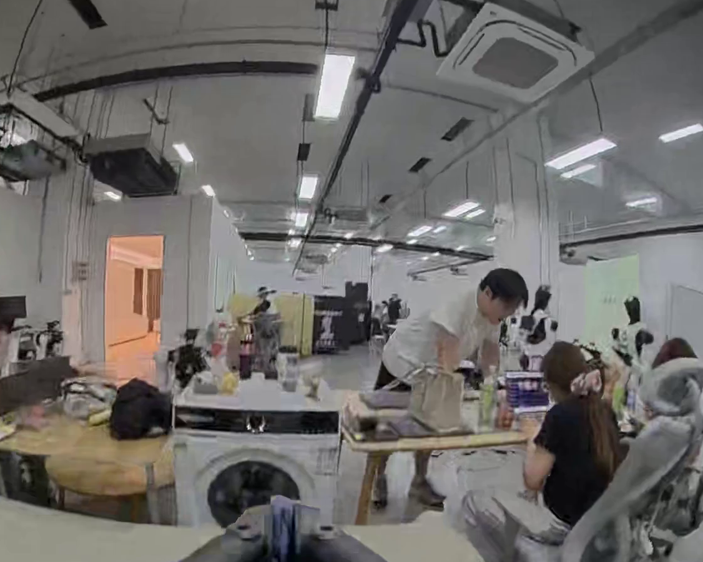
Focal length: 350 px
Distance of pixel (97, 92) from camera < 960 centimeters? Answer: Yes
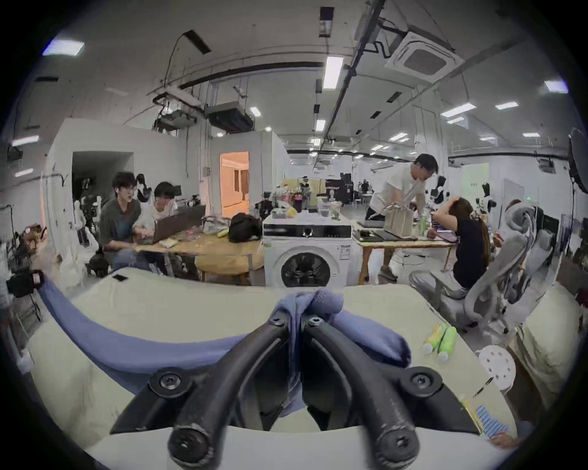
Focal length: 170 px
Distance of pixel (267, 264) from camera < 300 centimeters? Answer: Yes
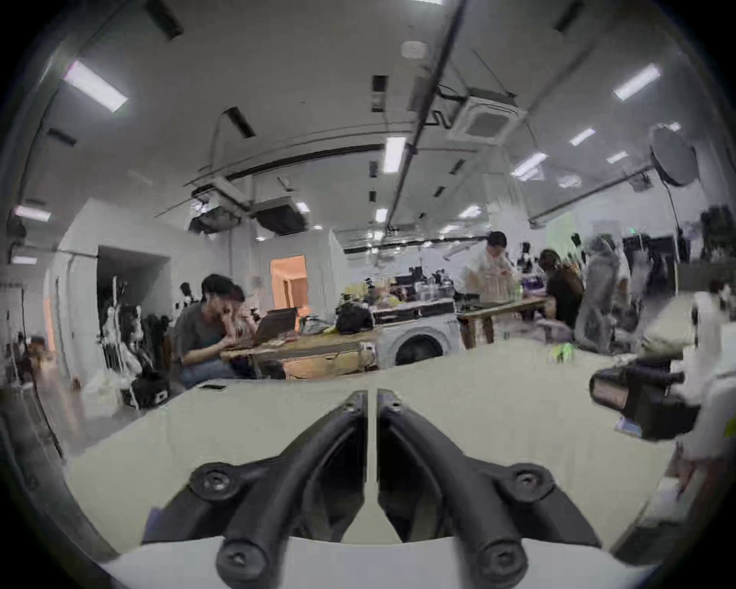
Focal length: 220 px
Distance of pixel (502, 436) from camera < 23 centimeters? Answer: No
